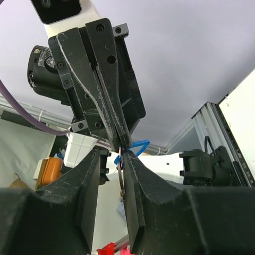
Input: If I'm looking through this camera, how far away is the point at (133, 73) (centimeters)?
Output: 21.2 cm
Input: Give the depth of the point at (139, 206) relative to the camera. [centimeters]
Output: 6.6 cm
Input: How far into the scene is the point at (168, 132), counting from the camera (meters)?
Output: 0.857 m
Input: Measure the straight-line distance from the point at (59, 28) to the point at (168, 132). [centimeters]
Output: 70.4 cm
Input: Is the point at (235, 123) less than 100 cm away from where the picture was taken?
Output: yep
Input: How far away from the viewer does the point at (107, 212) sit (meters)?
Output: 2.332 m
